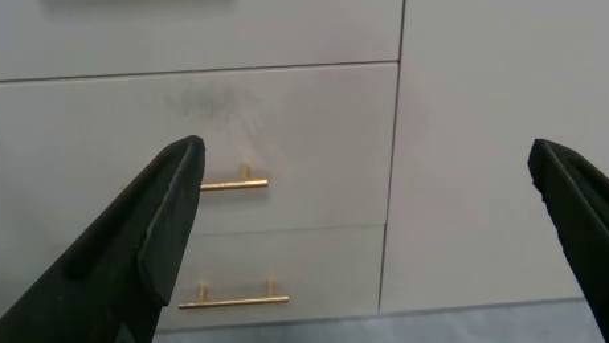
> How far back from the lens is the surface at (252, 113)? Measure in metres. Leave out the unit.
0.436
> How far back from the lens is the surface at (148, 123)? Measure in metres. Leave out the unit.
0.437
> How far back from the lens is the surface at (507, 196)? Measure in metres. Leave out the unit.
0.571
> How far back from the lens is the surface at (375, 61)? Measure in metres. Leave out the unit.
0.401
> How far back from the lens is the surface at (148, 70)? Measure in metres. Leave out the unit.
0.396
